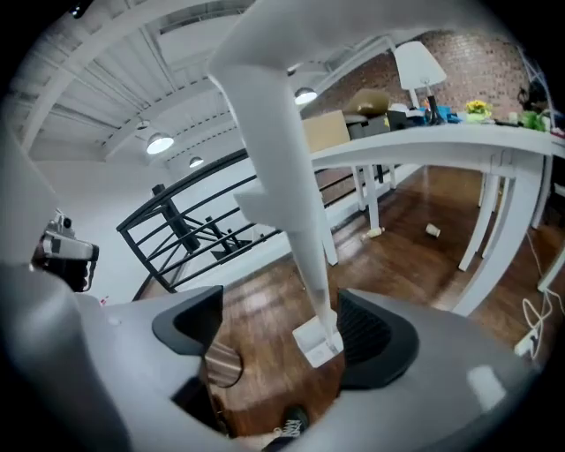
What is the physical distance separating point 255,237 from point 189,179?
14.224 ft

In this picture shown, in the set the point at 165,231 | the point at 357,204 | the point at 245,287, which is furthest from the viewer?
the point at 165,231

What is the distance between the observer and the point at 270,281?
1019 millimetres

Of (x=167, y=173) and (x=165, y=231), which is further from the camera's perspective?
(x=167, y=173)

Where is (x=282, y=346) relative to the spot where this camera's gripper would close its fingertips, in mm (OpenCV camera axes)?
(21, 596, 445)

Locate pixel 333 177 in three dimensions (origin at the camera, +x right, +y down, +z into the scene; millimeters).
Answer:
(2015, -1703, 4629)

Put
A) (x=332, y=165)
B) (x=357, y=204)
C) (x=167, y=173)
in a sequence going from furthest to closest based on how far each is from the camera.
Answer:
1. (x=167, y=173)
2. (x=357, y=204)
3. (x=332, y=165)

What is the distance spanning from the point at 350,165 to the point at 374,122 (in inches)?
8.14

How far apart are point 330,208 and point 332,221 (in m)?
0.179

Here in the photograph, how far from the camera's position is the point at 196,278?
123.8 cm

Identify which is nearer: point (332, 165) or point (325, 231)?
point (332, 165)

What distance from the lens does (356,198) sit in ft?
4.562

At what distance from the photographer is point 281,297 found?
0.839 meters

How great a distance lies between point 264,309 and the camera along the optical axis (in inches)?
31.57

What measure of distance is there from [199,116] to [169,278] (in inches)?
161.49

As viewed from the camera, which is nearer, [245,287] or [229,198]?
[245,287]

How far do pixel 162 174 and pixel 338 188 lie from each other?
251.55 inches

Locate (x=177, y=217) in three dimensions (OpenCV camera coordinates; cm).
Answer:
(-84.2, -4.7, 93.6)

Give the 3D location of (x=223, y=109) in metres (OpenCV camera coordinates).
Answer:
(-1.669, -3.414, 3.101)

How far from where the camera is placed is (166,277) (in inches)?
48.70

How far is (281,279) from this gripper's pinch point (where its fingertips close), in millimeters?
969

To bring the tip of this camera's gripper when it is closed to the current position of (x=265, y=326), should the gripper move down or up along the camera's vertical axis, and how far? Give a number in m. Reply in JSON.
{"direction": "down", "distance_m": 0.576}

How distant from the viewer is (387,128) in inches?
12.57

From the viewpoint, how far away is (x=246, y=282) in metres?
1.112

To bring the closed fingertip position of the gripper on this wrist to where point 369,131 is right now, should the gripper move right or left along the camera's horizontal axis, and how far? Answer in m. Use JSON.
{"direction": "right", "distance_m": 0.346}

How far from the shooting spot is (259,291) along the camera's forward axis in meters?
0.960

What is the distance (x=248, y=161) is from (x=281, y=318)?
19.330ft
